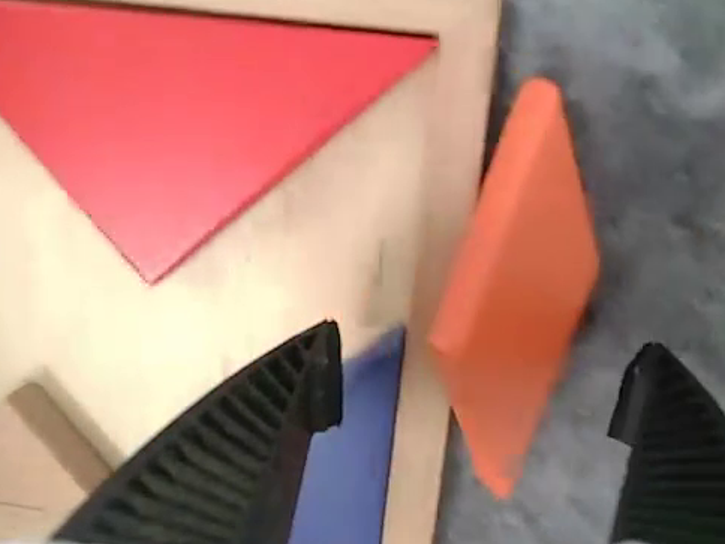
depth of the spot at (231, 252)
A) 5.2 inches
B) 3.2 inches
A
how far is it the spot at (253, 444) to the spot at (20, 264)
A) 6.0 inches
B) 0.7 inches
C) 1.4 inches
D) 2.9 inches
D
For this photo, is the spot at (253, 444) or the spot at (35, 436) closer to the camera?
A) the spot at (35, 436)
B) the spot at (253, 444)
B
Judging by depth only, is the spot at (93, 445) nearer to the viewer than the spot at (706, 179)?
A) Yes
B) No
B
Estimate how far from the lens the spot at (54, 336) is.
A) 17.1 inches
B) 3.2 inches
C) 5.6 inches
D) 9.8 inches
C
What's the as-the-crow-flies distance from the spot at (706, 179) to the spot at (231, 252)?
A) 1.9 inches
B) 3.5 inches
C) 1.0 inches
B
how far away is the spot at (20, 264) from the camera in this shot
A) 5.5 inches
B) 3.2 inches
C) 1.9 inches
A
